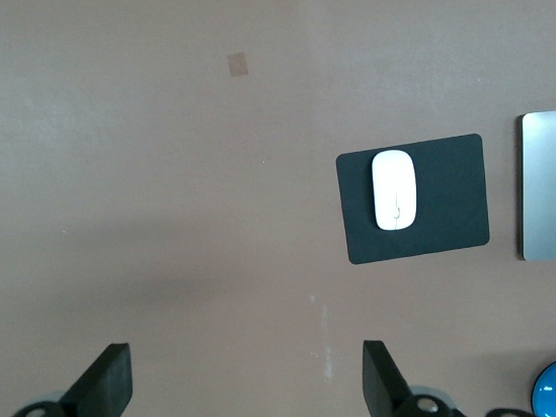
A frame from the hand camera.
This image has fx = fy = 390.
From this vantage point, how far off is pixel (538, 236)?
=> Around 56.9 cm.
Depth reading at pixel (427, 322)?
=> Around 59.5 cm.
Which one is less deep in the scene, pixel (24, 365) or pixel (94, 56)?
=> Pixel (94, 56).
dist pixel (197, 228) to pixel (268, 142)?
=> Around 16.0 cm.
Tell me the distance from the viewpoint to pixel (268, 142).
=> Around 54.5 cm.
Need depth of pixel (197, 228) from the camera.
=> Around 56.5 cm.
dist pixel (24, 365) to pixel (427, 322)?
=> Around 62.1 cm.
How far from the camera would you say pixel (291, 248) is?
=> Around 57.2 cm.
